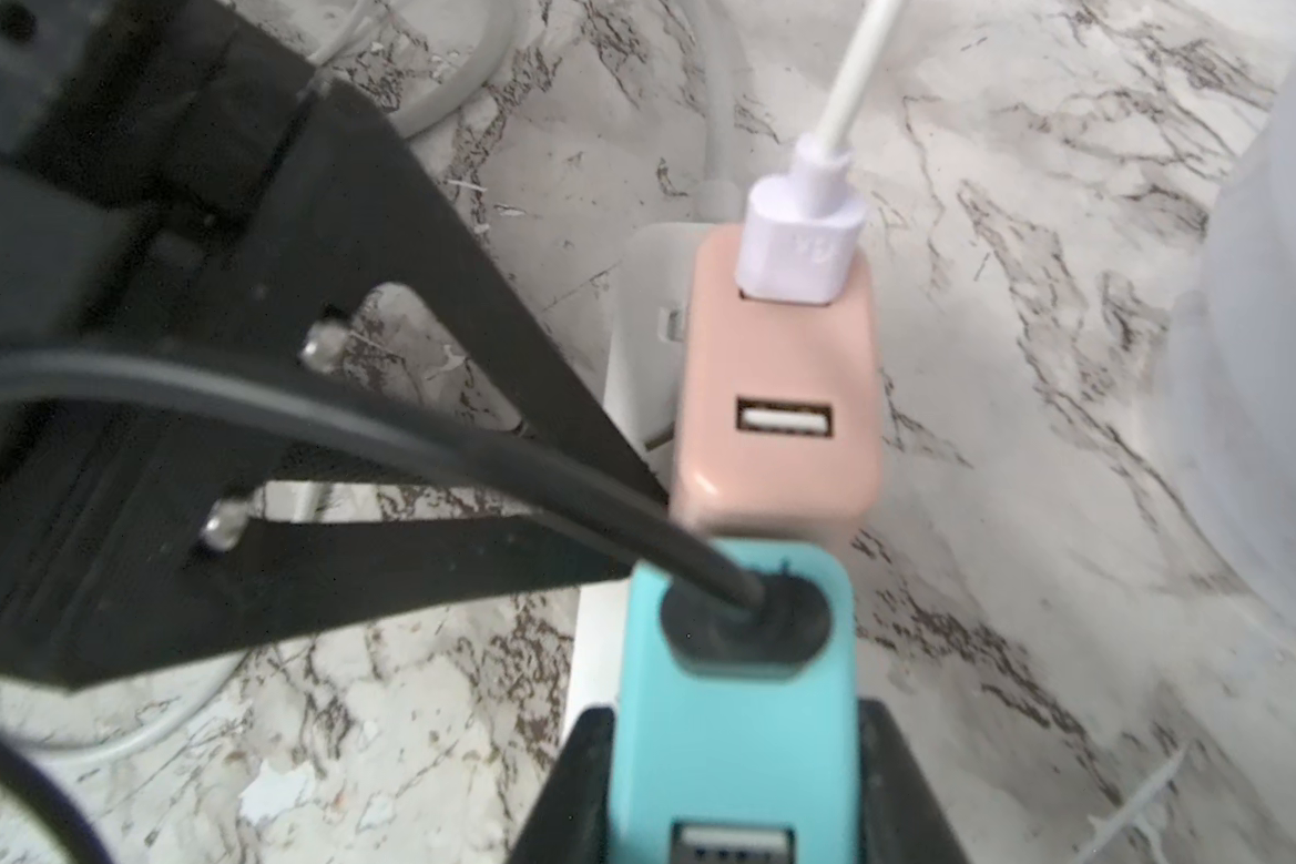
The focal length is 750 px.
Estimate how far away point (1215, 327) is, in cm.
13.0
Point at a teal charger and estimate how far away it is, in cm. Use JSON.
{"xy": [732, 852], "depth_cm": 7.0}
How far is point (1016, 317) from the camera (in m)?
0.18
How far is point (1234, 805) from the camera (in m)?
0.14
